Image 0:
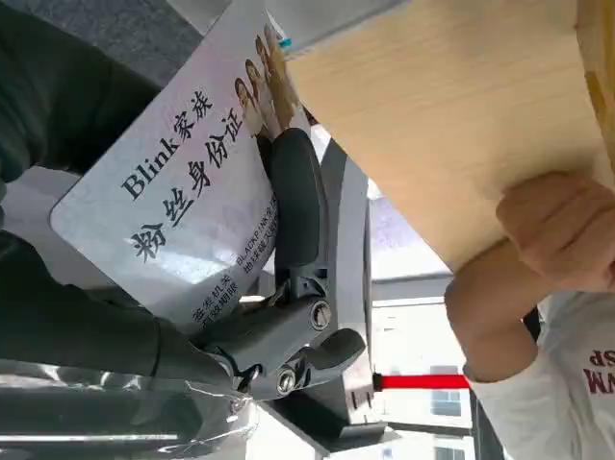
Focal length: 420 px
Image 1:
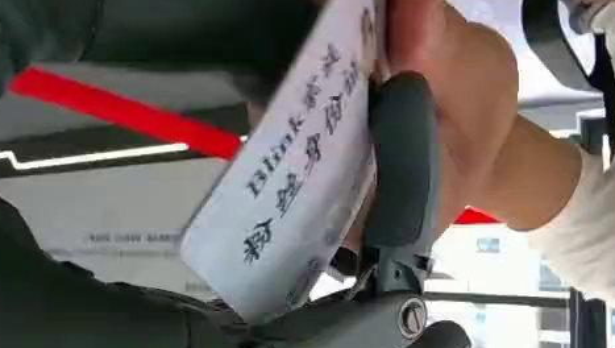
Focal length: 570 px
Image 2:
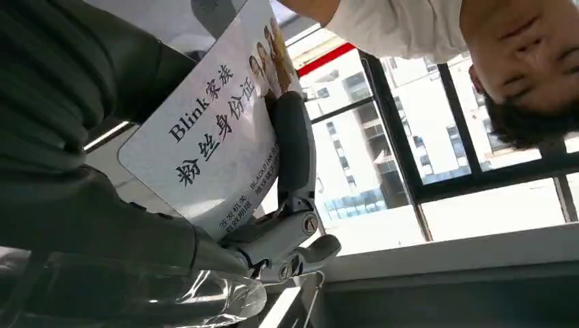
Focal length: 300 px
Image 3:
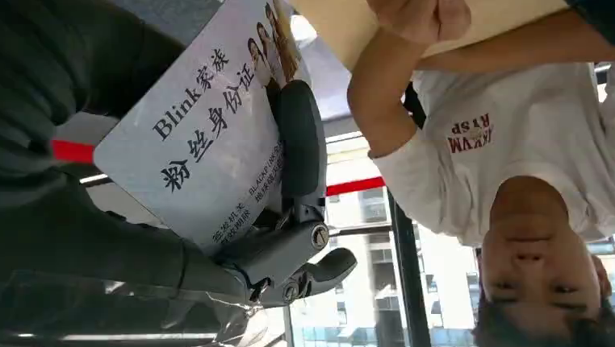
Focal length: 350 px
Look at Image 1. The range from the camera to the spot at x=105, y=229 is 396.5 cm.
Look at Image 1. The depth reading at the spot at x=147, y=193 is 384.7 cm.
